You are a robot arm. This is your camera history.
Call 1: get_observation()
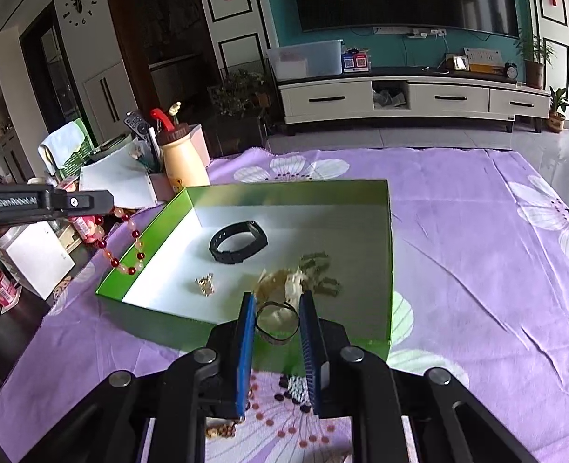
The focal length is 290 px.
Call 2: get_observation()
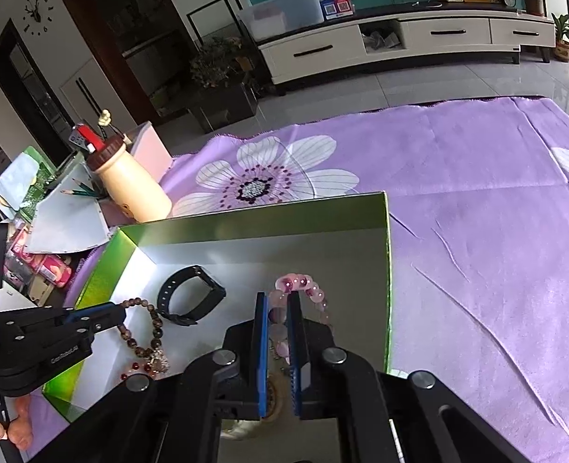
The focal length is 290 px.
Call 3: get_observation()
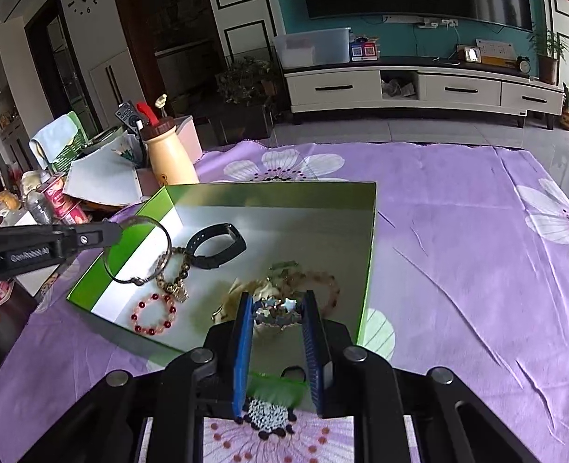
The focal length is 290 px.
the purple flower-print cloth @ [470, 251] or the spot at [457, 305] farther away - the purple flower-print cloth @ [470, 251]
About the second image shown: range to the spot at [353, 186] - 30.3 centimeters
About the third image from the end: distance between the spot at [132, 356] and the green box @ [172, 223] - 18.2 centimeters
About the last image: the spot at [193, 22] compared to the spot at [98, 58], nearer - the spot at [98, 58]
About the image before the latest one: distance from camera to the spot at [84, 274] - 38.1 centimeters
